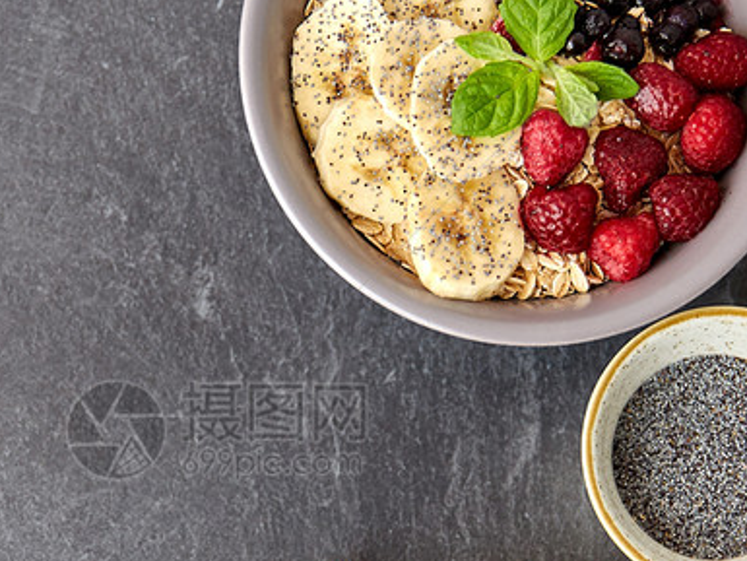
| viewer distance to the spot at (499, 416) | 354 millimetres |
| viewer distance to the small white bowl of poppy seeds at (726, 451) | 341 millimetres |
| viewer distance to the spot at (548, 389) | 354 millimetres |
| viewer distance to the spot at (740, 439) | 341 millimetres |
